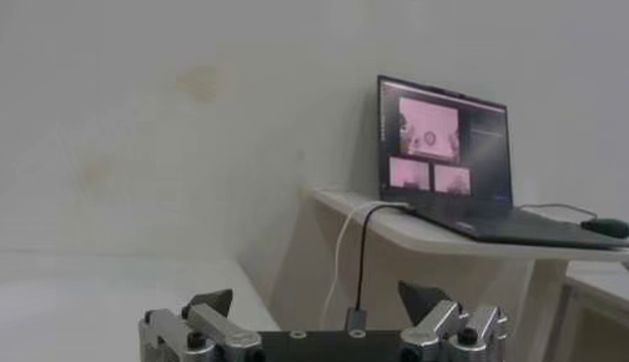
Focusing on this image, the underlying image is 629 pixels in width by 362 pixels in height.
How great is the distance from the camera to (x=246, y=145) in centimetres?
79.8

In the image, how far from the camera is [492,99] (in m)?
1.041

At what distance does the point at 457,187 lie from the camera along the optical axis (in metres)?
0.898

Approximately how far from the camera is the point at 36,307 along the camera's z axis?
0.468 metres

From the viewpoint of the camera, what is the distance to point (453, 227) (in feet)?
2.025

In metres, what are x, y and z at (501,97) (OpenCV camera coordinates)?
(0.465, -0.206, 1.052)

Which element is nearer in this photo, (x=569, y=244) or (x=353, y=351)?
(x=353, y=351)

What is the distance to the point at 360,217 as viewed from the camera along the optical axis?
65.8 cm

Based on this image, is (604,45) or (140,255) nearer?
(140,255)

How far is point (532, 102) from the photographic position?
1100 mm

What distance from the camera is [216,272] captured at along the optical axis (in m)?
0.722

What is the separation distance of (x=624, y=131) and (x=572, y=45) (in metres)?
0.362

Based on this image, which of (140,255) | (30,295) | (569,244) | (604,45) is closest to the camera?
(30,295)

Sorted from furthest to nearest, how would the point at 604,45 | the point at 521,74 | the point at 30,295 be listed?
1. the point at 604,45
2. the point at 521,74
3. the point at 30,295

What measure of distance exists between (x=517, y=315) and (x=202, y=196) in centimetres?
91.1

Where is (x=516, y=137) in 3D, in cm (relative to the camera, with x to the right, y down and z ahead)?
(52.1, -11.0, 108.6)

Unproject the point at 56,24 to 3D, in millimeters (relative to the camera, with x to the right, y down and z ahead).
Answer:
(-413, -250, 648)

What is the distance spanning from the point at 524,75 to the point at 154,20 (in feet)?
2.931

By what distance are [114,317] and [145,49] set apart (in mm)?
452

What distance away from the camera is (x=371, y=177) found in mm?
926

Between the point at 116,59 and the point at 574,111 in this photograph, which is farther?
the point at 574,111

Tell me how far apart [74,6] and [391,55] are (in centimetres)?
60.9

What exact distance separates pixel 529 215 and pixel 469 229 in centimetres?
32.7
